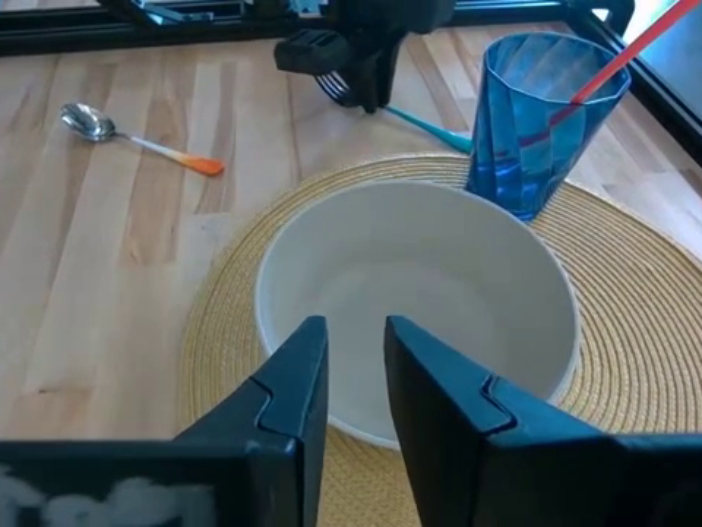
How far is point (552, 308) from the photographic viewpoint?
0.875 ft

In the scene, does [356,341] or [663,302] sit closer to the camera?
[356,341]

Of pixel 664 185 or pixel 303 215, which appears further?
pixel 664 185

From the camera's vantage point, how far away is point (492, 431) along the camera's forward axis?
0.06m

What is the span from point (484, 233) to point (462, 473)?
0.813 ft

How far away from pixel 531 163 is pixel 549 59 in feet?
0.26

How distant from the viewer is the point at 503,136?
323 millimetres

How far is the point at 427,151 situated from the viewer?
1.415 ft

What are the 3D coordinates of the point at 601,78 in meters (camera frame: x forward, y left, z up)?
(0.258, -0.132, 0.098)

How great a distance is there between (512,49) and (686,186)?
206 mm

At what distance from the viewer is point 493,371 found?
0.958 feet

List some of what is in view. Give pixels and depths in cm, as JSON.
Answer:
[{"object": "blue faceted plastic cup", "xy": [540, 120], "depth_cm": 30.0}, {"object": "red straw", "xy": [628, 53], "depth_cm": 23.4}]

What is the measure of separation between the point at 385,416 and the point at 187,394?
118 mm

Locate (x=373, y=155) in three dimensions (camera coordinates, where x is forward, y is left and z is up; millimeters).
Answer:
(426, -19, 96)

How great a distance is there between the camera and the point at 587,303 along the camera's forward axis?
0.33 metres

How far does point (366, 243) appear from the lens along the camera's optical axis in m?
0.32

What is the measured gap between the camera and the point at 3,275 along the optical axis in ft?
1.08

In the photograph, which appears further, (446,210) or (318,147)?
(318,147)
